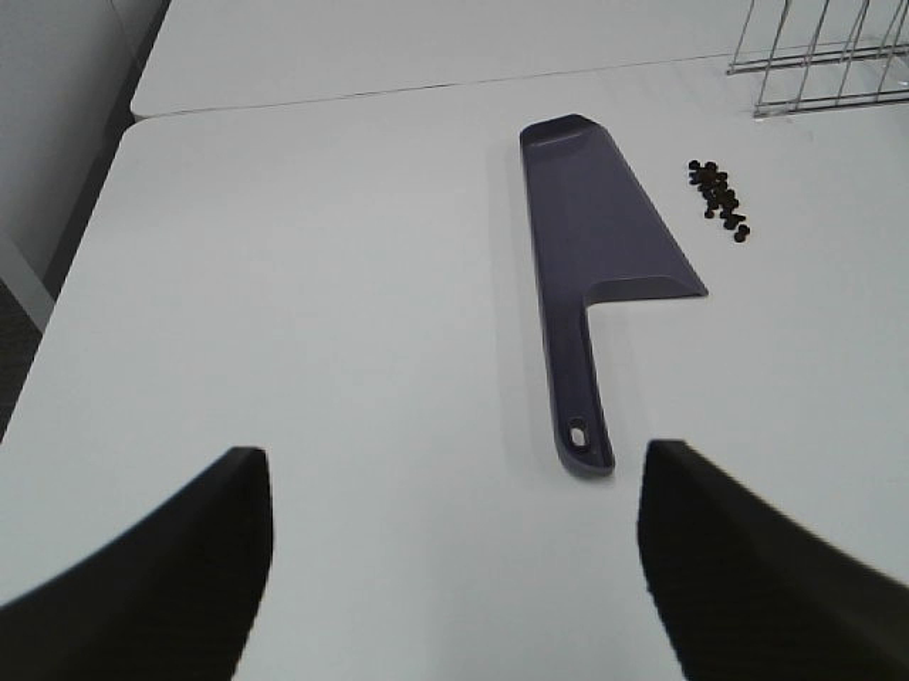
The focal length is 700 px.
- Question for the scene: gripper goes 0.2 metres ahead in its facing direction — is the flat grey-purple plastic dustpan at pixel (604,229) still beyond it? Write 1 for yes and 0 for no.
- 1
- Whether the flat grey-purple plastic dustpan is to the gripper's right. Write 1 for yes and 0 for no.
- 1
